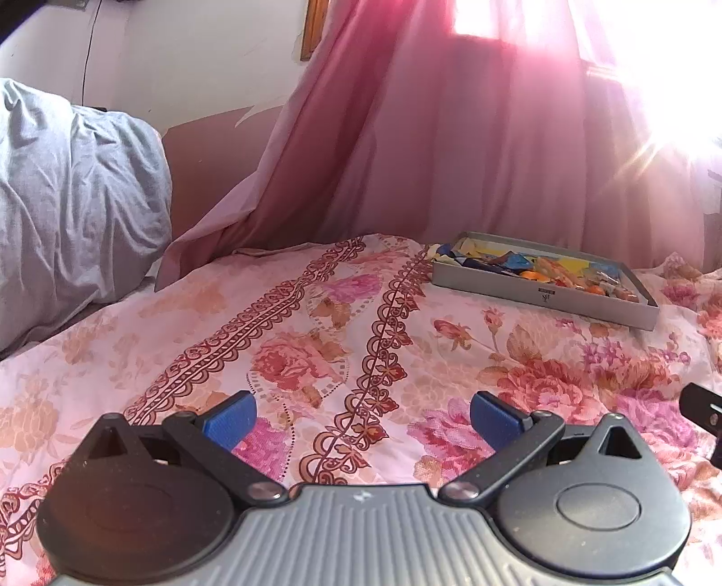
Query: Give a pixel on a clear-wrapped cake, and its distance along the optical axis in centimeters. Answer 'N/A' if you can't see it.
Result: N/A
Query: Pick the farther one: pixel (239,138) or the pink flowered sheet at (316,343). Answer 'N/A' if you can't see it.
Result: Pixel (239,138)
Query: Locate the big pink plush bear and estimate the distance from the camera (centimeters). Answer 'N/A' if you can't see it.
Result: N/A
